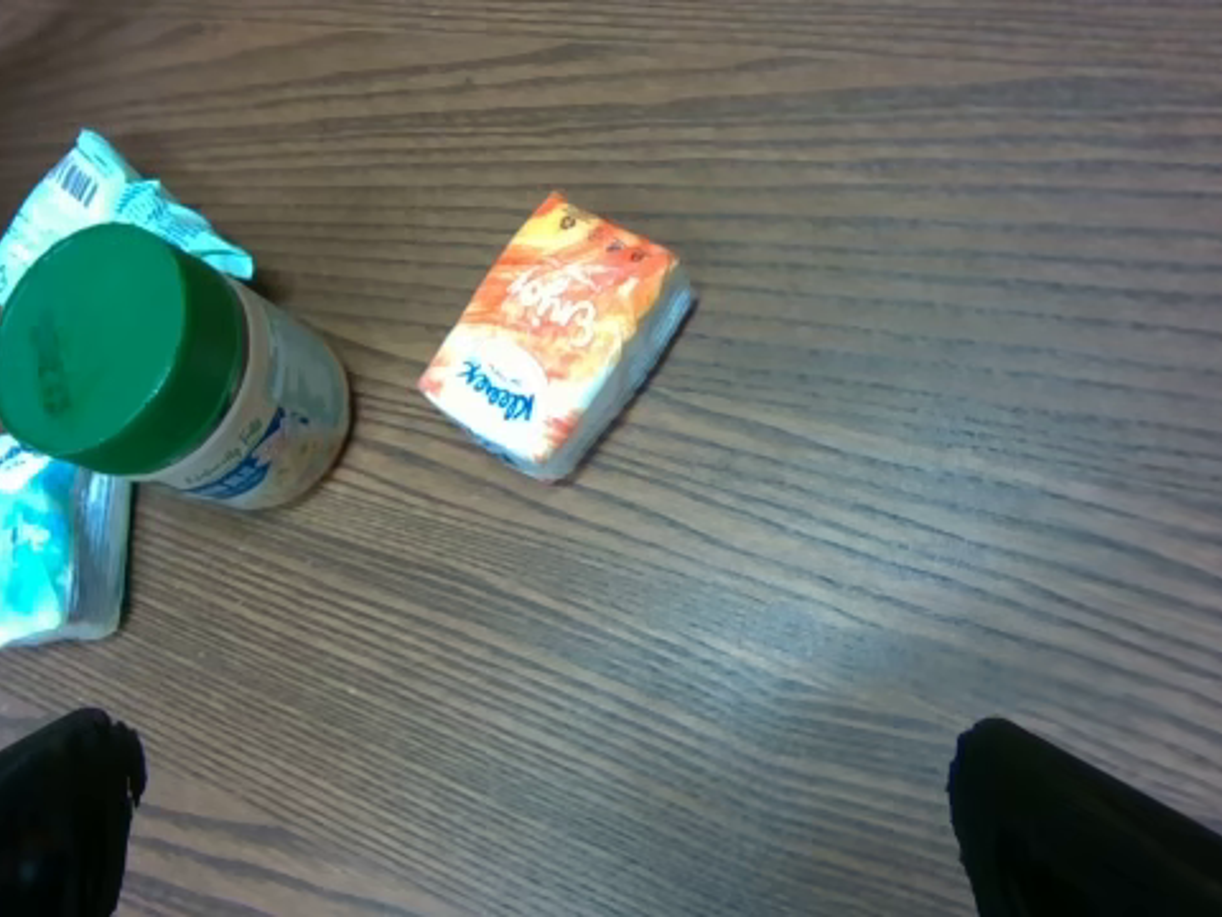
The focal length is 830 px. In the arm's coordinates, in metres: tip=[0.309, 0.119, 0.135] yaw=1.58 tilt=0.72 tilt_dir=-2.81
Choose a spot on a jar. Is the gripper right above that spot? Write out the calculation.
Jar: at (169, 383)
Where the gripper would land: (702, 704)
Offset right in the image ≈ -0.122 m
Offset up in the image ≈ 0.079 m
Image right, in the arm's axes = (cos(yaw), sin(yaw)) = (cos(1.58), sin(1.58)) = (-0.009, 1.000)
Image up, in the arm's axes = (-sin(yaw), cos(yaw)) = (-1.000, -0.009)
Move = offset right × image right + offset up × image up = -0.122 × (-0.009, 1.000) + 0.079 × (-1.000, -0.009) = (-0.078, -0.123) m
Goal = tip + move = (0.309, 0.119) + (-0.078, -0.123) = (0.231, -0.004) m
Distance to move = √((-0.078)² + (-0.123)²) = 0.146 m
Lined up (within 0.02 m)? 0.146 ≥ 0.02, so no
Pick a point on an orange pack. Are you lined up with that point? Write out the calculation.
Orange pack: at (563, 329)
Where the gripper would land: (702, 704)
Offset right in the image ≈ -0.033 m
Offset up in the image ≈ 0.104 m
Image right, in the arm's axes = (cos(yaw), sin(yaw)) = (cos(1.58), sin(1.58)) = (-0.009, 1.000)
Image up, in the arm's axes = (-sin(yaw), cos(yaw)) = (-1.000, -0.009)
Move = offset right × image right + offset up × image up = -0.033 × (-0.009, 1.000) + 0.104 × (-1.000, -0.009) = (-0.104, -0.034) m
Goal = tip + move = (0.309, 0.119) + (-0.104, -0.034) = (0.205, 0.085) m
Distance to move = √((-0.104)² + (-0.034)²) = 0.109 m
Lined up (within 0.02 m)? 0.109 ≥ 0.02, so no
